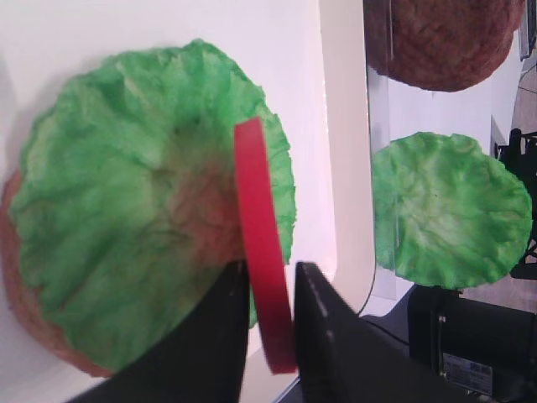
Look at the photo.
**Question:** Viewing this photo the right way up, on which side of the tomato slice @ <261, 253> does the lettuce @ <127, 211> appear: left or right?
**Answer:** left

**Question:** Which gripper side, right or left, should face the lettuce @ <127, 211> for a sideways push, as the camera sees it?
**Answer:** left

